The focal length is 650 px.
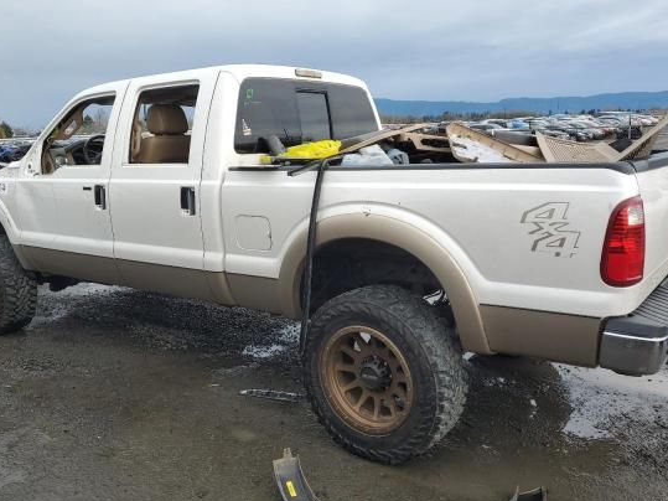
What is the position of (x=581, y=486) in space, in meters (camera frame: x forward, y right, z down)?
(3.19, 1.21, 1.15)

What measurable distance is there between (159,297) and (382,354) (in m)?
4.12

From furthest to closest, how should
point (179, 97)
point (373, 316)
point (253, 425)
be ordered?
1. point (179, 97)
2. point (253, 425)
3. point (373, 316)

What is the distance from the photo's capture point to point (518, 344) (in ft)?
9.87

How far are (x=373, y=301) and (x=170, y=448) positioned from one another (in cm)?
143

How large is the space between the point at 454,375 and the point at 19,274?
3955 millimetres

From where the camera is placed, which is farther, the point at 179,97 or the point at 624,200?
the point at 179,97

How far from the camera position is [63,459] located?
3517 mm

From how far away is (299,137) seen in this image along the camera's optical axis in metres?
4.57

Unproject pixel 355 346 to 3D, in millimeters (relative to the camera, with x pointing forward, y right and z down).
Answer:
(3510, 113, 515)

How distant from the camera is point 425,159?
14.2 feet

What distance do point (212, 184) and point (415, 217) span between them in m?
1.38

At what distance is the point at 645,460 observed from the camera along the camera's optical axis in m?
3.41

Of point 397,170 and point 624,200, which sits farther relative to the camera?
point 397,170

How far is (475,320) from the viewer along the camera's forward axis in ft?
10.0

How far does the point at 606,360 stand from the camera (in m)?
2.78

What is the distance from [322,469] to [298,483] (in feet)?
0.83

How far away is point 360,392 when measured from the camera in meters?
3.53

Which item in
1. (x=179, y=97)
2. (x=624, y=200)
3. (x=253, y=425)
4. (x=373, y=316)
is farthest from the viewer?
(x=179, y=97)

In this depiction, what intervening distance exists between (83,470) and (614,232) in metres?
2.82

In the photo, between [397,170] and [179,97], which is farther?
[179,97]

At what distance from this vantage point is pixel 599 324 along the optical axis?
2760 mm

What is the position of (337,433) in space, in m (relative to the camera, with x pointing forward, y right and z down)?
(3.47, 0.02, 0.97)
